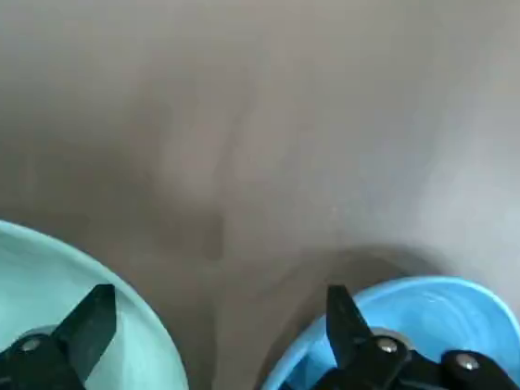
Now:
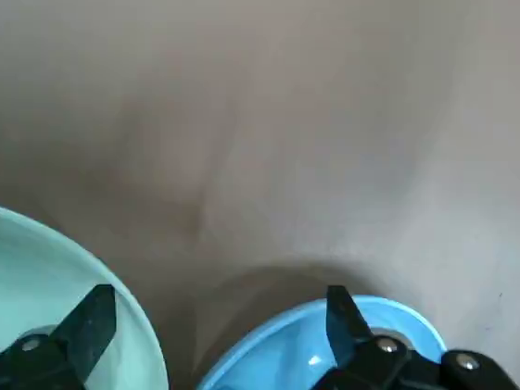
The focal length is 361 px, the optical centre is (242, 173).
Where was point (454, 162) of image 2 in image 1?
[503, 118]
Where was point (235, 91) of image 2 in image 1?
[267, 44]
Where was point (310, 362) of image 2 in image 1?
hidden
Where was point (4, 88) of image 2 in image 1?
[27, 47]
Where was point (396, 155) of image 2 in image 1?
[440, 111]
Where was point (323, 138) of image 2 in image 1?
[361, 94]
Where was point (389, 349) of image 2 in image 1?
on the gripper
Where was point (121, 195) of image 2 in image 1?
[153, 159]
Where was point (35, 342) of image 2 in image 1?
on the gripper
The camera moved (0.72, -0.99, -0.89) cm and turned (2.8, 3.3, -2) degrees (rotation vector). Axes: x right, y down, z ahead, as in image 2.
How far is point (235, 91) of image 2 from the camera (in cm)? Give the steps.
Same point in image 1: (267, 44)
Lens distortion: small
Without the rotation = (267, 44) rotated by (-2.8, -3.3, 2) degrees = (250, 64)
Shift in y = 64 − 91 = -27 px
Pixels from centre = 64 − 173 = -109 px
Depth = (focal length × move down − pixels from centre × move ahead) ÷ shift = (361 × (-0.99) − (-109) × (-0.89)) ÷ (-27) = (-357.39 − 97.01) ÷ (-27) = -454.4 ÷ (-27) = 16.8 cm
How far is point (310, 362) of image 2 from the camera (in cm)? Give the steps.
Same point in image 1: hidden, so can't triangulate
Depth by eye ≈ 20.2 cm
